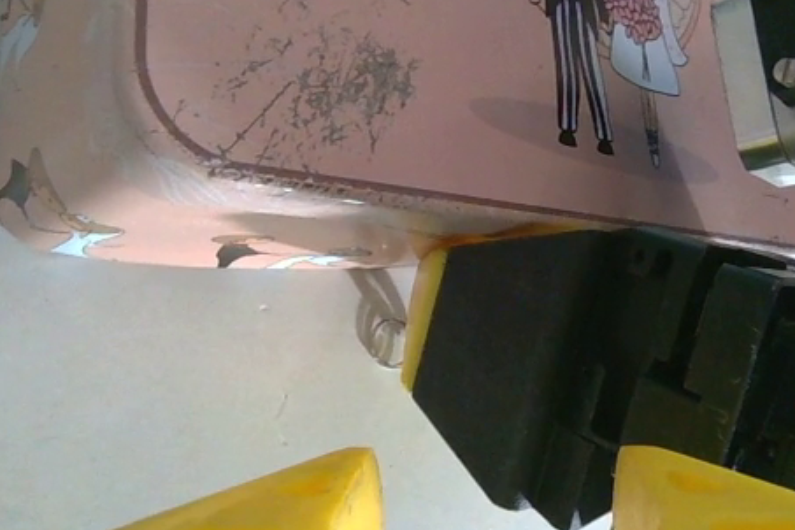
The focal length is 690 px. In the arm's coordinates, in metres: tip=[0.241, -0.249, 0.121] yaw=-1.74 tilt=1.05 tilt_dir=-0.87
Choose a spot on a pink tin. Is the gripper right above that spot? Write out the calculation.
Pink tin: at (362, 16)
Where the gripper would land: (159, 458)
Offset right in the picture ~ -0.007 m, after correcting for the viewing angle (in raw pixels, the point is right of the landing spot)
Offset up in the picture ~ 0.079 m
Picture right, in the arm's axes = (cos(yaw), sin(yaw)) = (cos(-1.74), sin(-1.74)) = (-0.168, -0.986)
Picture up, in the arm's axes = (-sin(yaw), cos(yaw)) = (0.986, -0.168)
Move = offset right * picture right + offset up * picture up = -0.007 * (-0.168, -0.986) + 0.079 * (0.986, -0.168) = (0.079, -0.006) m
Goal = tip + move = (0.241, -0.249) + (0.079, -0.006) = (0.320, -0.255) m
Distance to move = sqrt(0.079**2 + (-0.006)**2) = 0.079 m
Lined up (within 0.02 m)? 0.079 >= 0.02, so no
